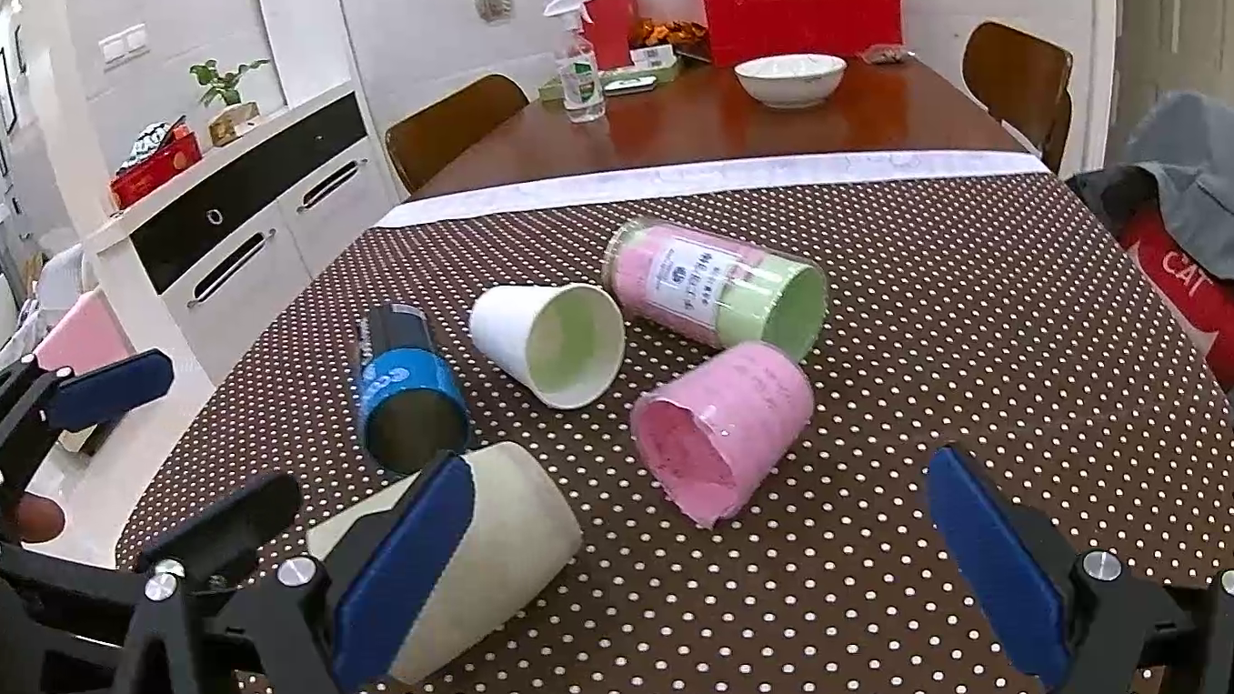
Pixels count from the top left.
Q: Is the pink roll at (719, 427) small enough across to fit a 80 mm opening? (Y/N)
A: Y
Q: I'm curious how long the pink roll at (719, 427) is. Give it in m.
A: Approx. 0.090 m
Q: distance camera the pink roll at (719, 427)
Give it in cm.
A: Approx. 23.3 cm
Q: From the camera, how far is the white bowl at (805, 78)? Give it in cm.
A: Approx. 74.6 cm
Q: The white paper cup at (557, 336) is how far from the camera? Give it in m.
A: Approx. 0.342 m
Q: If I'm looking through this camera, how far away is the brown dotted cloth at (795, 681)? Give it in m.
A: Approx. 0.180 m
